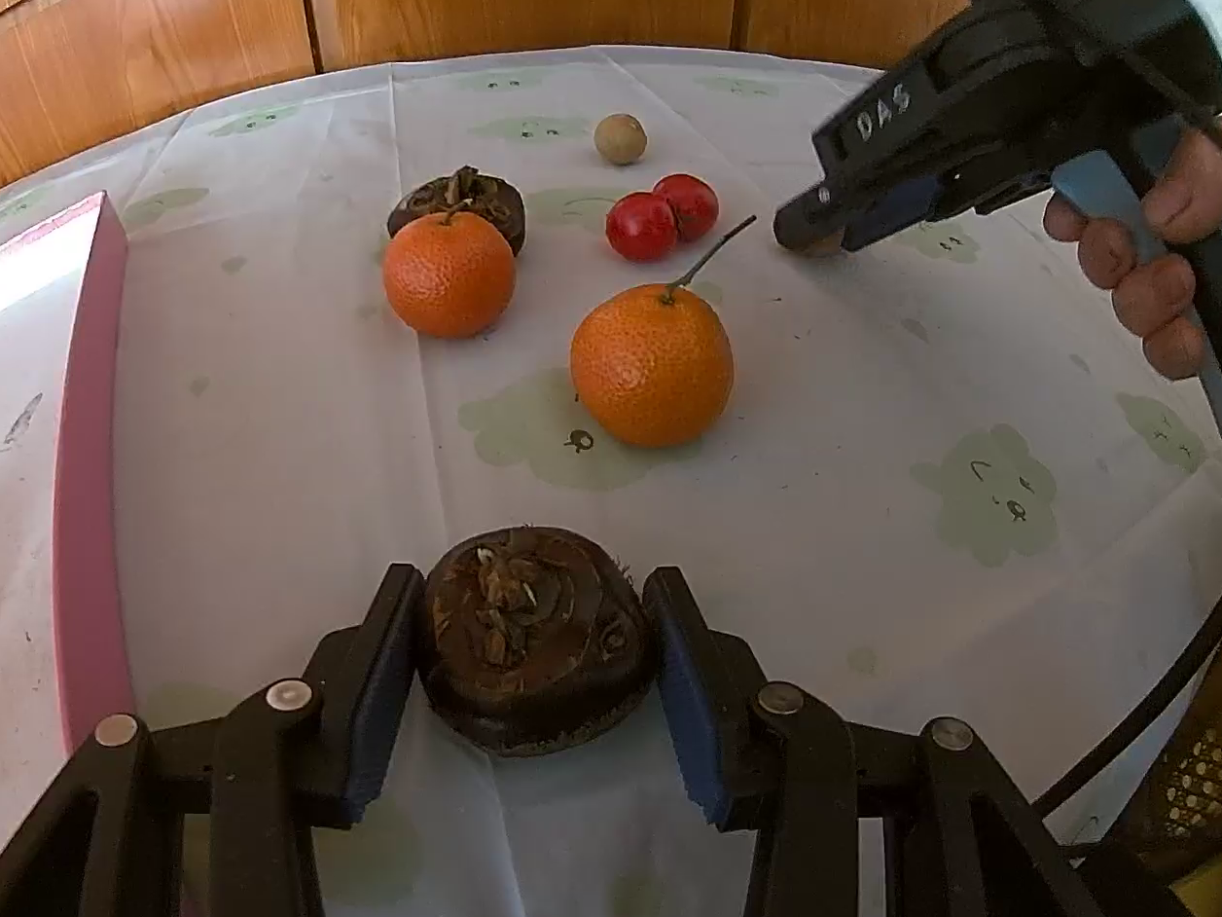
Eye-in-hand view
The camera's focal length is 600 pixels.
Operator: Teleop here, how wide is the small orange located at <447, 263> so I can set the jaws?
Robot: 3.9 cm
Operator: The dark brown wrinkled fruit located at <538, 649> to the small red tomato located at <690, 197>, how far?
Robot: 18.3 cm
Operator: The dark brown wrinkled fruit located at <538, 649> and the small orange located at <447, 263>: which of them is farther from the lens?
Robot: the small orange
